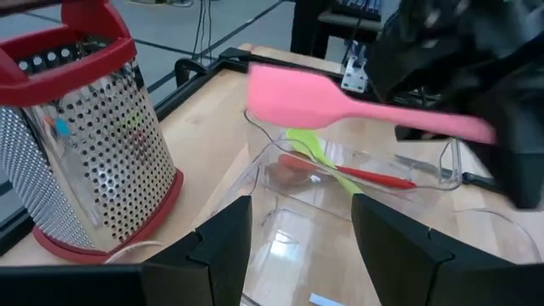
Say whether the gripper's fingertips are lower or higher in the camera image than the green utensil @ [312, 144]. Lower.
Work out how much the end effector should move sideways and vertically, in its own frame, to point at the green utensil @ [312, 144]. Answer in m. Right by 0.048 metres, down by 0.076 metres.
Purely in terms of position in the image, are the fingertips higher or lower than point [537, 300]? Higher.
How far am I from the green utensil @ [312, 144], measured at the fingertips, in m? 0.328 metres.
